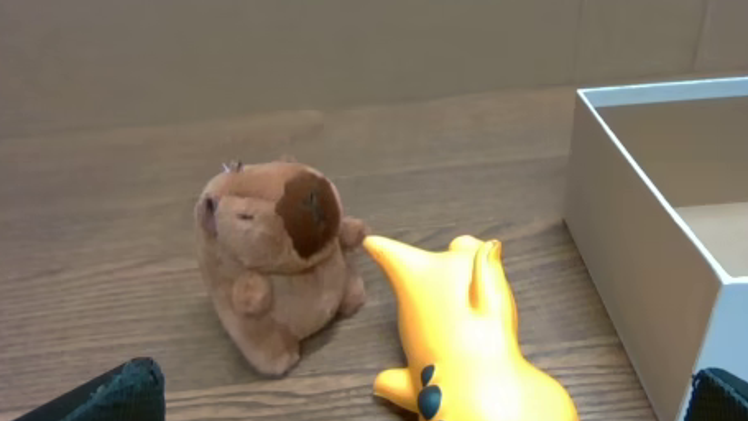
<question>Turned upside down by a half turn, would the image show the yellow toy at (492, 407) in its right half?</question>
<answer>No.</answer>
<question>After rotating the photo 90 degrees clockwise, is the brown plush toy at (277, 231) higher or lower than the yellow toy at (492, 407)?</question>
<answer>Higher.</answer>
